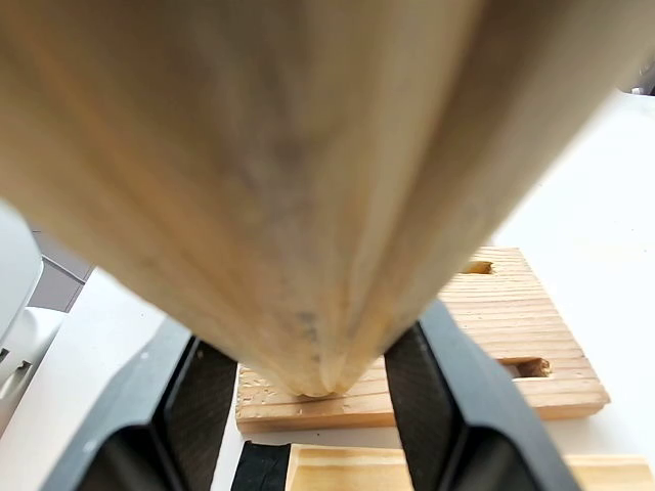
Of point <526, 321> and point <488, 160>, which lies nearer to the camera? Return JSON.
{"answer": "point <488, 160>"}
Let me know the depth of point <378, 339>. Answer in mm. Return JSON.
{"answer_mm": 73}
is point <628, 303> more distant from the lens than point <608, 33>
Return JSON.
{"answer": true}
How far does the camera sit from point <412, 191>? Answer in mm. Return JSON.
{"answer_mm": 46}
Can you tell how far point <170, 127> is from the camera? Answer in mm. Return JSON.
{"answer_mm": 38}
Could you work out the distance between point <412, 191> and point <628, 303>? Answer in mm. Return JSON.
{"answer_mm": 297}
